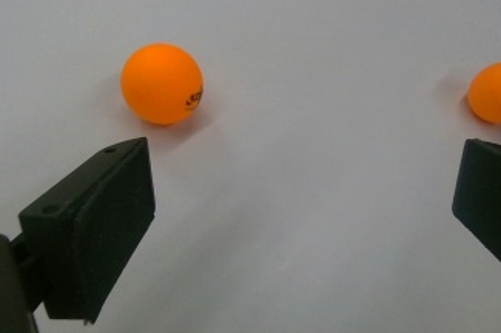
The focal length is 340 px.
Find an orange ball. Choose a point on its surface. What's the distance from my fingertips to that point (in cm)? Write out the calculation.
Where the fingertips would meet: at (298, 154), depth ≈ 11.2 cm
Orange ball: at (161, 74), depth ≈ 15.6 cm
Ahead = object depth − fingertip depth = 15.6 − 11.2 = 4.4 cm
Right of the fingertips ≈ -6.0 cm
Down from the fingertips ≈ -3.6 cm
Distance = √(ahead² + right² + down²) = √(4.4² + (-6.0)² + (-3.6)²) = 8.3 cm
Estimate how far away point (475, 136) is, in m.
0.222
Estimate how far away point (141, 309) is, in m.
0.135
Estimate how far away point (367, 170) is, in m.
0.191
